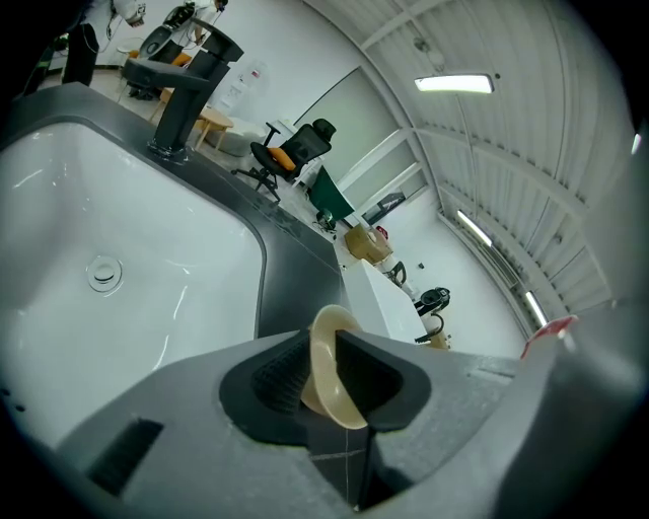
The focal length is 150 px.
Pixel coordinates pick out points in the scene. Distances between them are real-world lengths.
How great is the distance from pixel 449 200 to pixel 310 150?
413.6 cm

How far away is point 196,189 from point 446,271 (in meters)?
5.058

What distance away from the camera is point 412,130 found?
2537 millimetres

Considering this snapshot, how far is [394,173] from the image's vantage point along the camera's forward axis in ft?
11.156

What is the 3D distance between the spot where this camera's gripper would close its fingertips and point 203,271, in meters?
0.146

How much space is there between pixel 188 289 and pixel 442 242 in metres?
5.364

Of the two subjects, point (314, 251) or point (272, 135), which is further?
point (272, 135)

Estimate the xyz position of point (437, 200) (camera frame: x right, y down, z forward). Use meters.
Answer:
(3.385, -1.628, 3.849)

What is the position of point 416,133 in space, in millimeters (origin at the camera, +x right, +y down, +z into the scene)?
(1994, -2643, 2518)

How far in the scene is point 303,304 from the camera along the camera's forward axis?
0.209 meters

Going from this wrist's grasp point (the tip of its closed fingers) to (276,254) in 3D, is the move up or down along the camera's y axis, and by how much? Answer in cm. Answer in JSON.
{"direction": "up", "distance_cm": 5.3}

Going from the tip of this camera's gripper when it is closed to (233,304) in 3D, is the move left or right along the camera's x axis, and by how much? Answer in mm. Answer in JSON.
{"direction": "left", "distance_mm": 104}

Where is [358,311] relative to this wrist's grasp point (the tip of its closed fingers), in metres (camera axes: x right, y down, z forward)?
(0.239, 0.367, 0.955)

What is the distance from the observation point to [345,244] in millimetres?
3016

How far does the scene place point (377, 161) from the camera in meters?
3.108

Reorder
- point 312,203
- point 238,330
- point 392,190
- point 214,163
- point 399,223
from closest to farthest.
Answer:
point 238,330
point 214,163
point 312,203
point 392,190
point 399,223

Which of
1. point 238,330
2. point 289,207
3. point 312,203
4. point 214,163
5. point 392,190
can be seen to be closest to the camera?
point 238,330

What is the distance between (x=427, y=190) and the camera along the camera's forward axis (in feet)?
11.912

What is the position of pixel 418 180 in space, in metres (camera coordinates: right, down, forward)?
(2.575, -2.025, 3.599)

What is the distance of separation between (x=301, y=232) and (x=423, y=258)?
16.448 feet

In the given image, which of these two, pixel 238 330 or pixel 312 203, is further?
pixel 312 203

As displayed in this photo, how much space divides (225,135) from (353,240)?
2.725m

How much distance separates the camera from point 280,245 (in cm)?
24.5

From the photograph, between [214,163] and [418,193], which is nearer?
[214,163]

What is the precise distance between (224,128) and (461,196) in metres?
4.638

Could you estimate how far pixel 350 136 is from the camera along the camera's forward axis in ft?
8.950

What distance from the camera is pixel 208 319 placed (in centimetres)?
11.8
